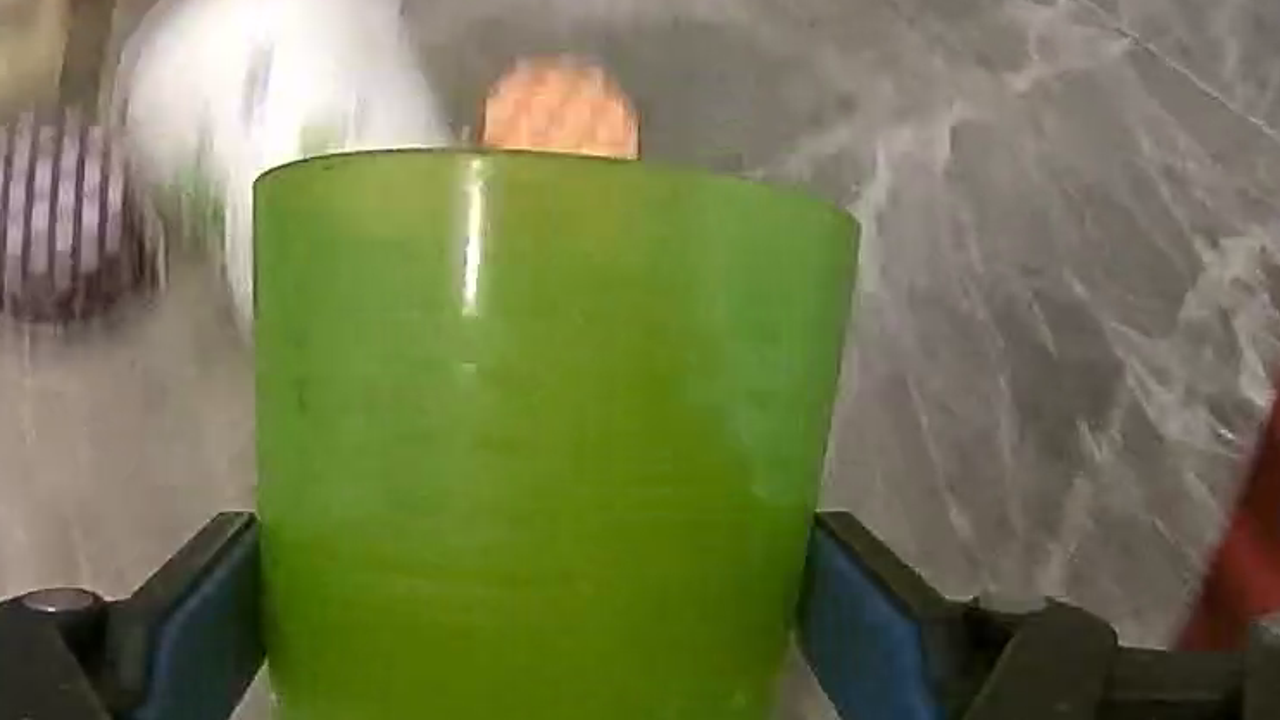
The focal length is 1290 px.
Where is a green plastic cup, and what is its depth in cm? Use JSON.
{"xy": [545, 389], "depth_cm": 12.2}
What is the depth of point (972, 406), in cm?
31.6
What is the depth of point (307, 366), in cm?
13.2
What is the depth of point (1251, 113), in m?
0.409
